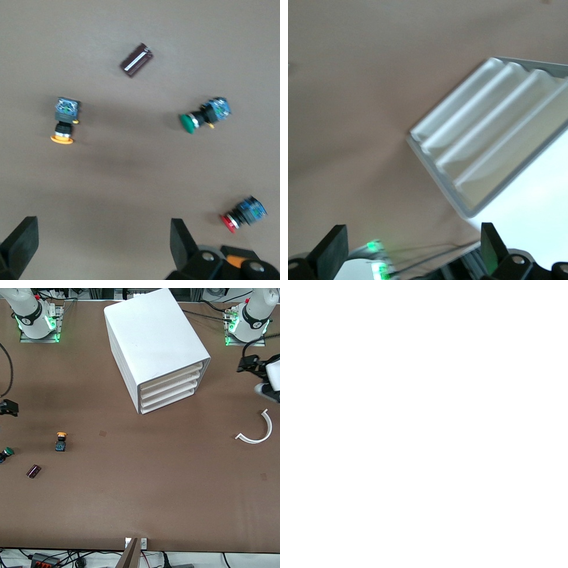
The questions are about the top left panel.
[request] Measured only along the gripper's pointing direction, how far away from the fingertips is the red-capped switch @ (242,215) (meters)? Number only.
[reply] 0.265
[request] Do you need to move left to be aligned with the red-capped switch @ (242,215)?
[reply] No
